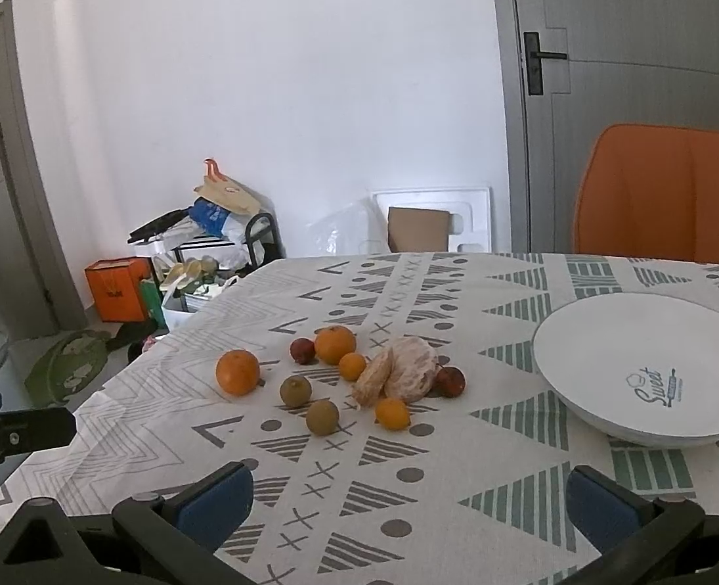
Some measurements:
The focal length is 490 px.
> What's the depth to point (663, 256) in meters? A rough figure will do.
0.75
> Give the range difference of point (423, 59) relative to point (179, 371). [meters] A rough figure will do.
1.19
> depth from camera for point (341, 478)
[meters] A rough figure will do.
0.33
> Straight-line distance, point (179, 371) to point (663, 256) in meters? A rough figure will do.
0.79
> i need the depth for point (121, 257)
[meters] A rough figure will do.
2.59
> Could you figure out which of point (138, 339) and point (517, 280) is farther away?
point (138, 339)
> Next, the distance between point (341, 478) and point (121, 257). [meters] A rough figure will do.
2.66
